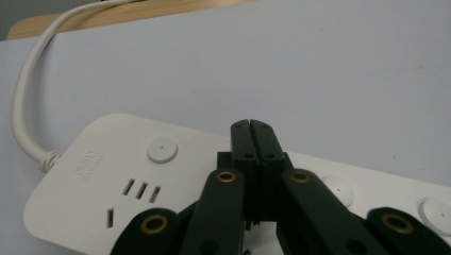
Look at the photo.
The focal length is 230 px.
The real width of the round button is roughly 0.014 metres.
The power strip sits 0.104 metres from the camera.
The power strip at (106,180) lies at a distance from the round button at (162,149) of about 0.028 metres.
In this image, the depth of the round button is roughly 0.112 metres.
